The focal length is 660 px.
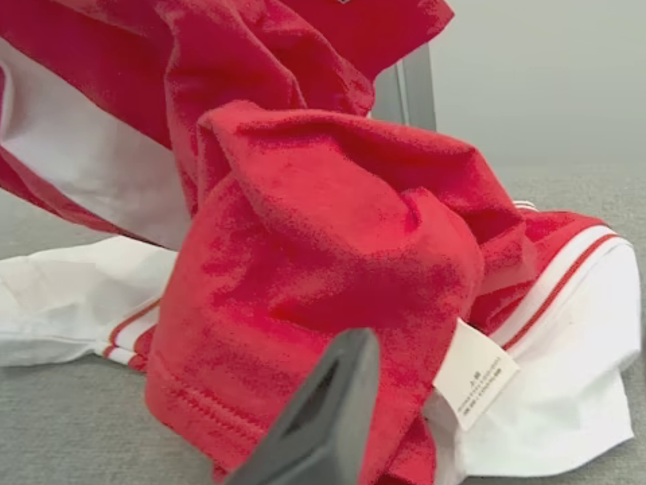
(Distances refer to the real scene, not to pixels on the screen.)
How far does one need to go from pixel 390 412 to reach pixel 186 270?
83 millimetres

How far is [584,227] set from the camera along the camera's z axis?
0.290 meters

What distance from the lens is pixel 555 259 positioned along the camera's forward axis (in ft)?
0.925

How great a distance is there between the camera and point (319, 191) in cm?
21.2

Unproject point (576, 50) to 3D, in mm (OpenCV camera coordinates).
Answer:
(276, -213, 704)

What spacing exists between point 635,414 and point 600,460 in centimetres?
2.8

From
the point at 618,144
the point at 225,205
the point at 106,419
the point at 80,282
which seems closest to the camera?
the point at 225,205

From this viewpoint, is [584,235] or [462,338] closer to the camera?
[462,338]

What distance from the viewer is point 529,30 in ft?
2.322

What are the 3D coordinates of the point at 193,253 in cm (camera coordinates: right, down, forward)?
(-4.2, 0.4, 23.7)

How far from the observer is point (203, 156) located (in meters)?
0.233

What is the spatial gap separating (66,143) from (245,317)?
3.80 inches

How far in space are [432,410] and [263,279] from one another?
7.3 centimetres

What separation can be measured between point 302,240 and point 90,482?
14.0 centimetres

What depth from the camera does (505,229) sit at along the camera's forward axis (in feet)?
0.770

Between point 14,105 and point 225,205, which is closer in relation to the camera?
point 225,205

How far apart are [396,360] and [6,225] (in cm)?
37.8

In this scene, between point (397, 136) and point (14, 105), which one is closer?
point (397, 136)

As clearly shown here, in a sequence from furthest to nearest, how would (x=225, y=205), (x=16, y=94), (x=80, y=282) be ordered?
1. (x=80, y=282)
2. (x=16, y=94)
3. (x=225, y=205)

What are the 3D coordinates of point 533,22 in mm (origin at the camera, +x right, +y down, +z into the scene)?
(226, -239, 704)

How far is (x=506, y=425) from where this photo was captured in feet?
0.756

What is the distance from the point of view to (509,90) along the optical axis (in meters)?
0.747

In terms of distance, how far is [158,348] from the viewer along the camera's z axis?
0.244 metres
